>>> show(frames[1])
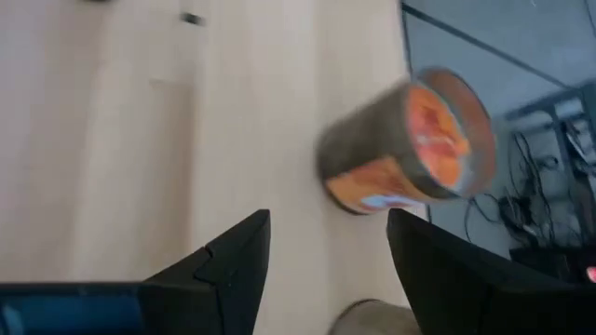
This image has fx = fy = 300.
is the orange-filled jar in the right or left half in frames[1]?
right
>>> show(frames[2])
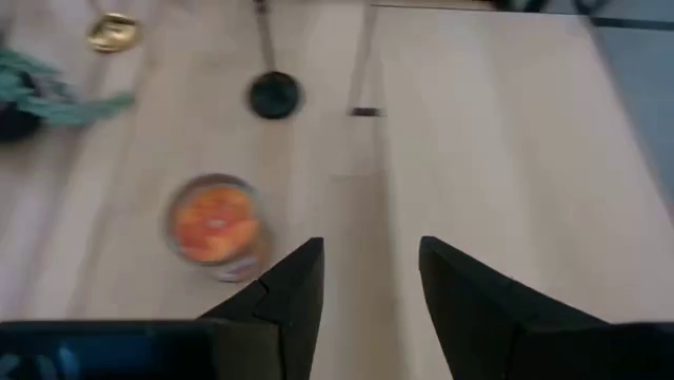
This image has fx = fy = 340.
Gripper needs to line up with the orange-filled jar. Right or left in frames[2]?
left
